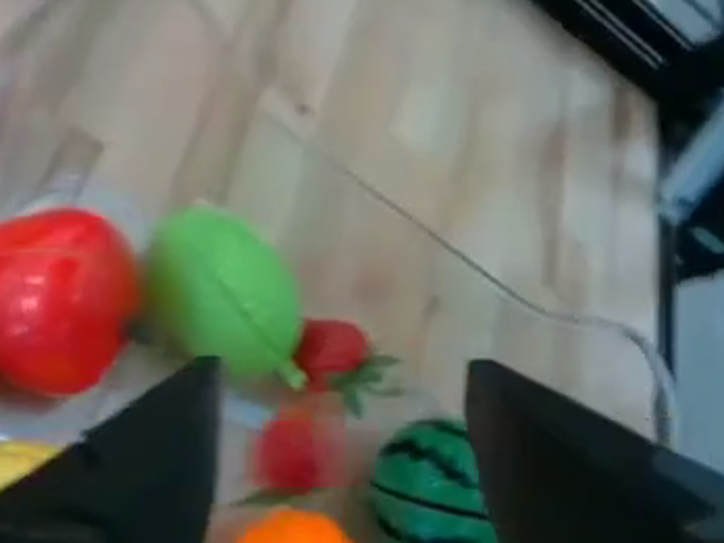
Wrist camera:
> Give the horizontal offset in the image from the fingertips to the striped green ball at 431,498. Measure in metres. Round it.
Right: 0.04 metres
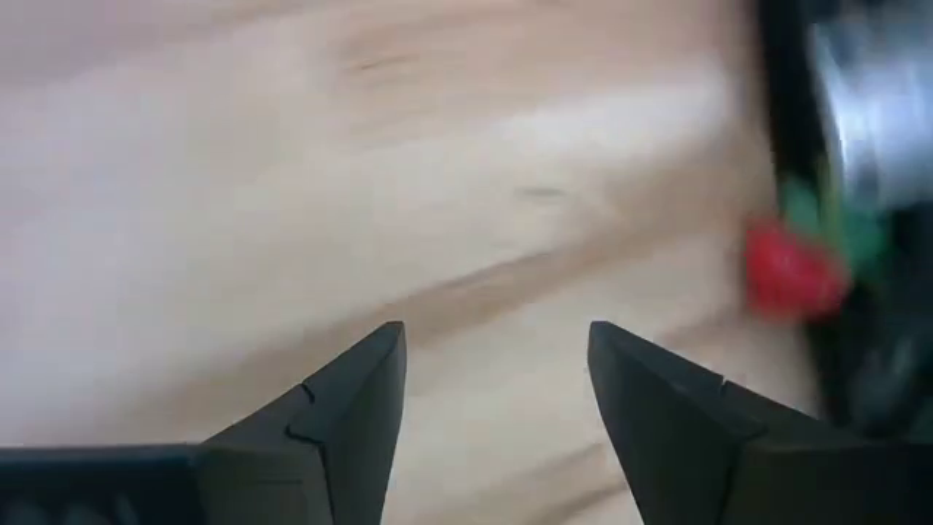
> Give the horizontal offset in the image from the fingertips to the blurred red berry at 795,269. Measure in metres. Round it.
Right: 0.11 metres
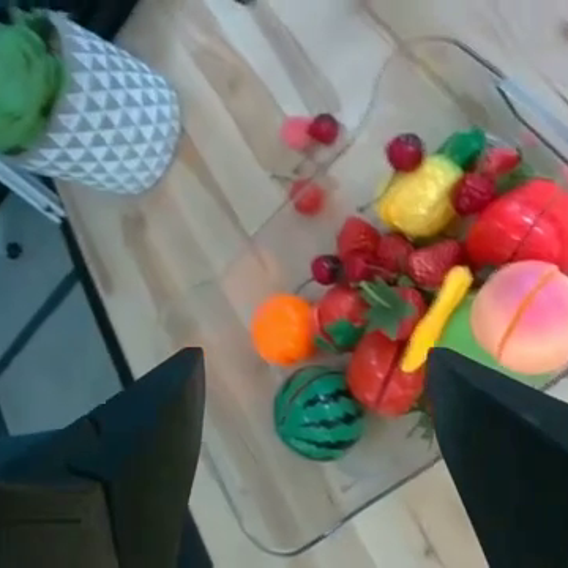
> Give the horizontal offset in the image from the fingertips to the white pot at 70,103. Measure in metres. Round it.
Left: 0.17 metres
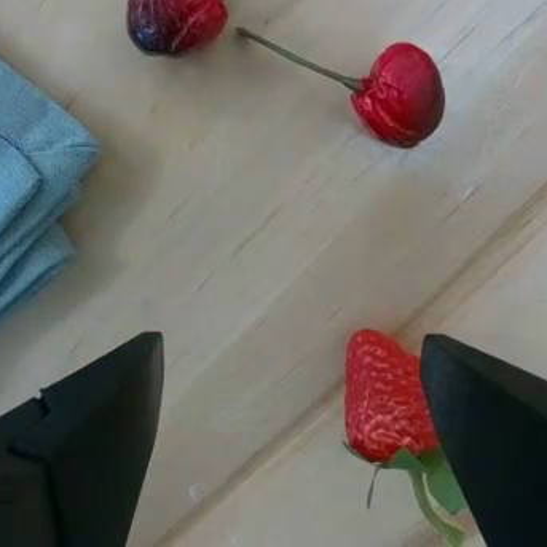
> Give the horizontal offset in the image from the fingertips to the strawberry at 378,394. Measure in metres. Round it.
Right: 0.02 metres
